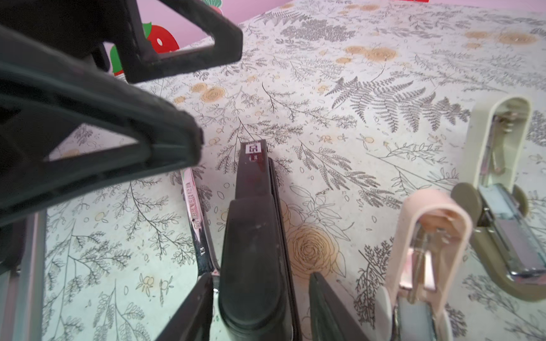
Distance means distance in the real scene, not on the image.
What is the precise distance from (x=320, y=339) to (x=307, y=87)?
276 mm

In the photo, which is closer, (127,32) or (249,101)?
(127,32)

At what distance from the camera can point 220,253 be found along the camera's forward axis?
166 mm

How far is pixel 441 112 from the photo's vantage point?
236 millimetres

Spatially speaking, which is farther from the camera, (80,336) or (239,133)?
(239,133)

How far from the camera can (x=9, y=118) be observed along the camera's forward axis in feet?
0.236

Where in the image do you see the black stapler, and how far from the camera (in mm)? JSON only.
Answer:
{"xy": [257, 242], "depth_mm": 96}

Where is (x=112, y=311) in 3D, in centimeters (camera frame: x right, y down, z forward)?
(-11.5, 9.4, 14.8)

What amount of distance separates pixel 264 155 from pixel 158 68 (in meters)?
0.088

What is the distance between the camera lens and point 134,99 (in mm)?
48

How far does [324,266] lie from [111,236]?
7.34 inches

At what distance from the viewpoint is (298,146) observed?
0.229m

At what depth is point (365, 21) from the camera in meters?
0.424

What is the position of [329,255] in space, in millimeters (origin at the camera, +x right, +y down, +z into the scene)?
(40, 57, 156)

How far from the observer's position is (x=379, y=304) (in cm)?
12.4

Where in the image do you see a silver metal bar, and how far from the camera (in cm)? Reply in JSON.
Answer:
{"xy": [196, 216], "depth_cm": 18.2}

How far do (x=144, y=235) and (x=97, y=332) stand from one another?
0.065 metres

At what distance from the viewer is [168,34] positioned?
498mm

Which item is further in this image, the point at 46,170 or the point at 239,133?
the point at 239,133
